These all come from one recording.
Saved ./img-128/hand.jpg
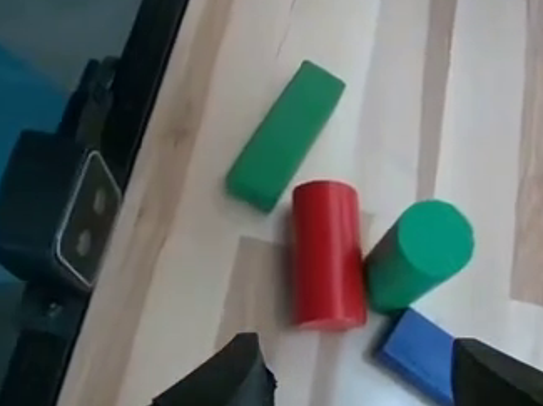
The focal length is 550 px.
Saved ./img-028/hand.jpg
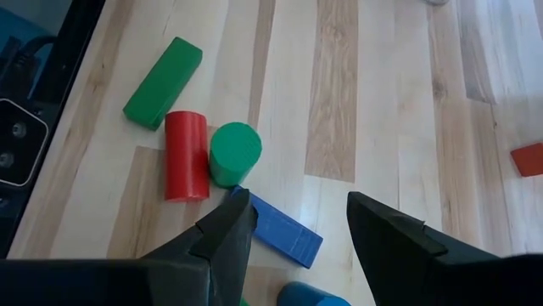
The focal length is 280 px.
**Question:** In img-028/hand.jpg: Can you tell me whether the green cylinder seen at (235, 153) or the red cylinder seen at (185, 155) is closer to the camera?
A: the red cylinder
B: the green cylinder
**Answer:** B

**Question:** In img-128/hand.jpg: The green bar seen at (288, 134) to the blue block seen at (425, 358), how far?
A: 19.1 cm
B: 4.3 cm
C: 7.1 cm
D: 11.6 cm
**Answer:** D

